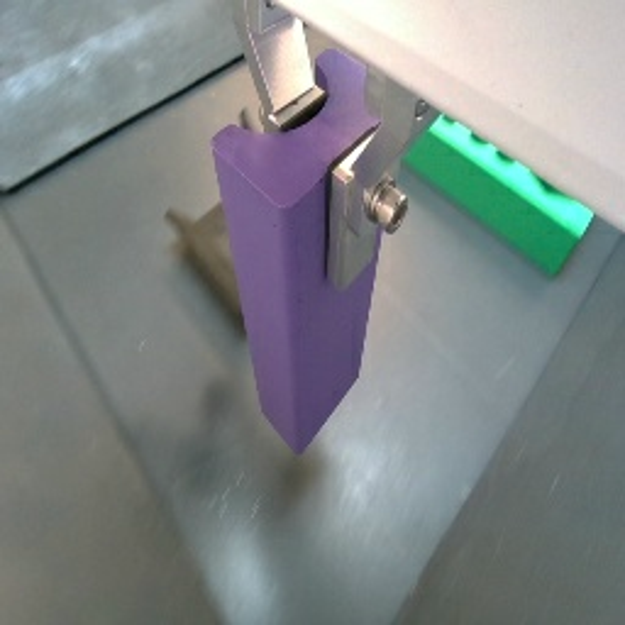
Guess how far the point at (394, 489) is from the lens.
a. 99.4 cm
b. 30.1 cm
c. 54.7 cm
b
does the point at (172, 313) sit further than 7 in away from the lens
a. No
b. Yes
b
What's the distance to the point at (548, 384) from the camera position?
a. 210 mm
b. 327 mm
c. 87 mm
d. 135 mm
b
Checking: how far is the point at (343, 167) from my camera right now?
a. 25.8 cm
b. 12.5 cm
b
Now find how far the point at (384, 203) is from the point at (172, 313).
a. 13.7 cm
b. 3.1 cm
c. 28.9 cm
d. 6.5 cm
c
